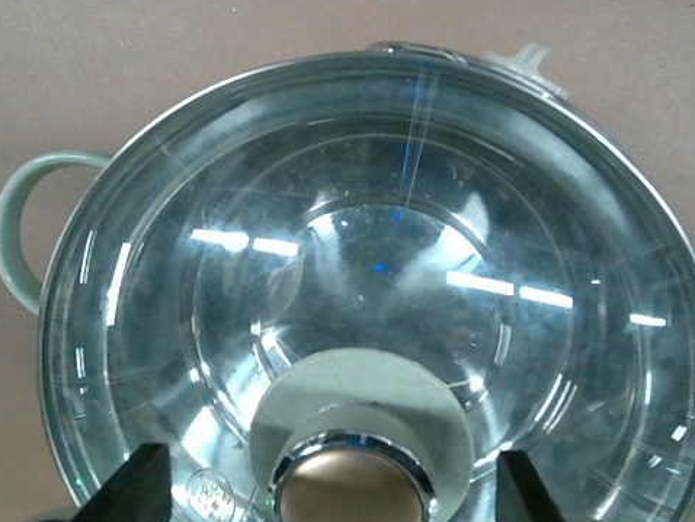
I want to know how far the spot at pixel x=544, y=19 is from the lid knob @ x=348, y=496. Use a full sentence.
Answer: The estimated distance from the lid knob @ x=348, y=496 to the spot at pixel x=544, y=19 is 25.3 cm.
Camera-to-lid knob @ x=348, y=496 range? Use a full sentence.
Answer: The distance between the lens and the lid knob @ x=348, y=496 is 14.3 cm.
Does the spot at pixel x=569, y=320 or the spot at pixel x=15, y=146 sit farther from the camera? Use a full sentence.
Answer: Between the spot at pixel x=15, y=146 and the spot at pixel x=569, y=320, the one that lies farther from the camera is the spot at pixel x=15, y=146.
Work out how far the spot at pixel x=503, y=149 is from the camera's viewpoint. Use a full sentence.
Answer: The spot at pixel x=503, y=149 lies at roughly 18.2 cm from the camera.
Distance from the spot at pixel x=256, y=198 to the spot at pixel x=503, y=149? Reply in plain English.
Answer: Straight-line distance, the spot at pixel x=503, y=149 to the spot at pixel x=256, y=198: 8.8 cm.
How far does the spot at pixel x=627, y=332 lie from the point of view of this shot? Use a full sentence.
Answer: The camera is separated from the spot at pixel x=627, y=332 by 19.1 cm.
